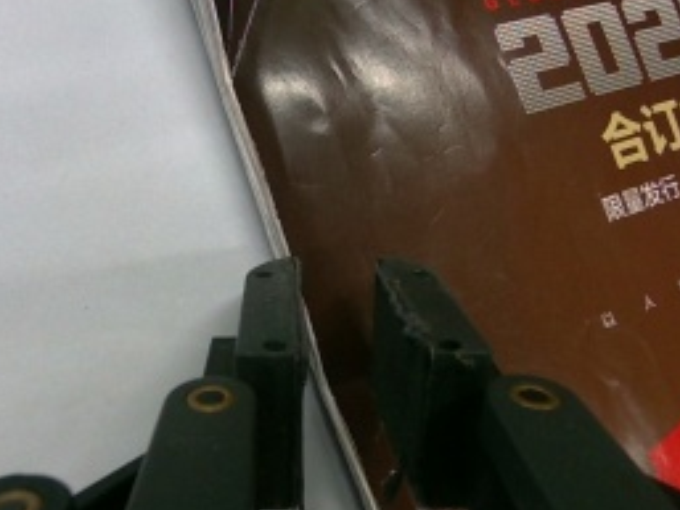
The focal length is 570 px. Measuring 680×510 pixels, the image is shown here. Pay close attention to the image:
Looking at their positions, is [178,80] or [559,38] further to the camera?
[559,38]

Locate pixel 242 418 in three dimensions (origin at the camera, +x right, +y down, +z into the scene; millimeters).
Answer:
(-11, 18, 62)

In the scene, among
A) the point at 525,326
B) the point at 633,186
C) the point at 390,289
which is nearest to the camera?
the point at 390,289

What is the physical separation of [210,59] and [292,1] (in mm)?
19

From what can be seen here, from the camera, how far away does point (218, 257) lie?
9.8 centimetres

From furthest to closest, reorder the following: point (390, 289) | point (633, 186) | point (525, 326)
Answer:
1. point (633, 186)
2. point (525, 326)
3. point (390, 289)

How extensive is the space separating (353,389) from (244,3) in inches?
2.82

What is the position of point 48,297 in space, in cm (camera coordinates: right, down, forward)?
(-5.2, 0.8, 9.8)

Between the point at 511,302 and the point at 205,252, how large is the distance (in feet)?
0.214

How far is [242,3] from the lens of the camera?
102mm

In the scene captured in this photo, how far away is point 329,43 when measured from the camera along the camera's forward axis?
10.9 cm

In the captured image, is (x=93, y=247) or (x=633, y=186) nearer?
(x=93, y=247)

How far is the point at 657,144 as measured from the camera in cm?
14.8

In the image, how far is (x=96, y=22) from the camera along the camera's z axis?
110 mm

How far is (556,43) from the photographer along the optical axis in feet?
0.452

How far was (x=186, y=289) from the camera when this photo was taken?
94mm

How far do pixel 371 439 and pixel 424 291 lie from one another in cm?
3.1

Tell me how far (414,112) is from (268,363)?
0.220 feet

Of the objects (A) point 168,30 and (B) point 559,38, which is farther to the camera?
(B) point 559,38

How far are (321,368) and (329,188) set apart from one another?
1.31 inches

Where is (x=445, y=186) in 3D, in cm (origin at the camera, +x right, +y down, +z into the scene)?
(2.1, -1.4, 12.1)

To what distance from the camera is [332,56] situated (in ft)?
0.358

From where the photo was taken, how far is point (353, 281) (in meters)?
0.105
